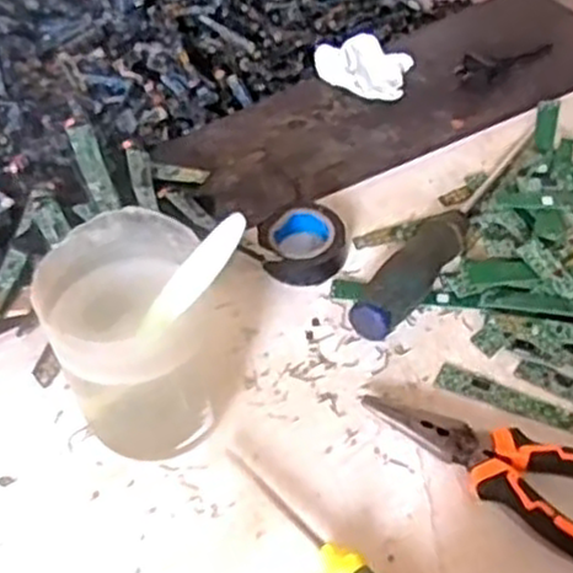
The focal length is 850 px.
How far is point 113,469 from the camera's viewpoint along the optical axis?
428 mm

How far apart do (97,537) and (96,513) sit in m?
0.013

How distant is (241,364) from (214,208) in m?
0.124

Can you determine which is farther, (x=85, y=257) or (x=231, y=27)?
(x=231, y=27)

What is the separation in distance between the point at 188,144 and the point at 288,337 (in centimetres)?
19.1

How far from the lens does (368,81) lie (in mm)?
629

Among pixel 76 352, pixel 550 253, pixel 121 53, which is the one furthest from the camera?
pixel 121 53

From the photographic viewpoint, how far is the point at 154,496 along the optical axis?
418mm

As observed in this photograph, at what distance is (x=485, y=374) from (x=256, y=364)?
4.91 inches

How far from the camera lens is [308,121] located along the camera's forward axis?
2.022ft

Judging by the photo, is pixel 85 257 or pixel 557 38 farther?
pixel 557 38

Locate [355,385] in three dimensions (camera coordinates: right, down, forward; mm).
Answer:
(37, 53, 456)

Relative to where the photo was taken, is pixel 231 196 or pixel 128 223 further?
pixel 231 196

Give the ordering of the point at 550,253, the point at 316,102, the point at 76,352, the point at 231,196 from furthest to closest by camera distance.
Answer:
the point at 316,102 > the point at 231,196 > the point at 550,253 > the point at 76,352

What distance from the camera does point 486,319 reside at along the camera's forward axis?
1.556 ft

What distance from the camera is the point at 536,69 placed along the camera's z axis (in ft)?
2.121

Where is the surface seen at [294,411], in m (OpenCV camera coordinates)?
(0.004, 0.065, 0.445)

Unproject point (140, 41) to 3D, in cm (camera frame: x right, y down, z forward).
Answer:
(-20.9, -35.5, 129.0)

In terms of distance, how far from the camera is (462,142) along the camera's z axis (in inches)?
23.21

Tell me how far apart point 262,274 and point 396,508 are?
16.5cm

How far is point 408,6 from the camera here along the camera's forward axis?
1311 millimetres

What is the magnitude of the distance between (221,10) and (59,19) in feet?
0.852

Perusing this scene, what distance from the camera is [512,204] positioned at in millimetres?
524
